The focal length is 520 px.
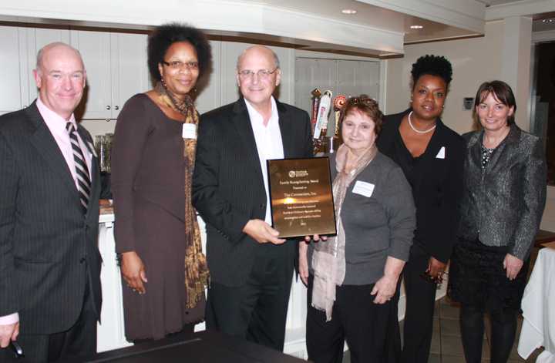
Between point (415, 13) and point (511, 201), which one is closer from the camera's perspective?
point (511, 201)

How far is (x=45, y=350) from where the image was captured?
195 cm

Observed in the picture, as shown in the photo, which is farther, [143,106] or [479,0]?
[479,0]

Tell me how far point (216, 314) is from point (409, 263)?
3.67 feet

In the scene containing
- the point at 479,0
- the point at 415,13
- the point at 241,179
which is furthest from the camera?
the point at 479,0

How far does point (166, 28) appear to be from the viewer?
7.36ft

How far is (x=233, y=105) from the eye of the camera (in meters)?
2.27

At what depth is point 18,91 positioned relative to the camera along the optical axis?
4.60 m

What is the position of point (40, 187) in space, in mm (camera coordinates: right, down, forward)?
(-830, 22, 1835)

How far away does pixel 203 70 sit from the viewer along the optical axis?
2.34 metres

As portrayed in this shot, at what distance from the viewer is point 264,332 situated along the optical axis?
2.40 meters

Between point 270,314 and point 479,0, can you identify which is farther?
point 479,0

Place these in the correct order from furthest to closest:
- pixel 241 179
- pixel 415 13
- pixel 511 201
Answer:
pixel 415 13
pixel 511 201
pixel 241 179

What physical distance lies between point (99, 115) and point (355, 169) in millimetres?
3403

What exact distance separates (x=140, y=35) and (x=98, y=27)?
430 mm

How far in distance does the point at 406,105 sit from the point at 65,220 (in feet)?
19.5

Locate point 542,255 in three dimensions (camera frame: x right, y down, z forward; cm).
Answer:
(152, 42, 301)

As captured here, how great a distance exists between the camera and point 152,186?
84.0 inches

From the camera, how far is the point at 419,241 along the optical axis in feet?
9.07

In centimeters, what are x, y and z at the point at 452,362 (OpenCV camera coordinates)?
(114, 118, 342)

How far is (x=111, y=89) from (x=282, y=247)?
3334 mm

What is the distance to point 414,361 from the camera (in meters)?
2.93

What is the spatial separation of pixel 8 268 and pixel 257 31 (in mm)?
3126
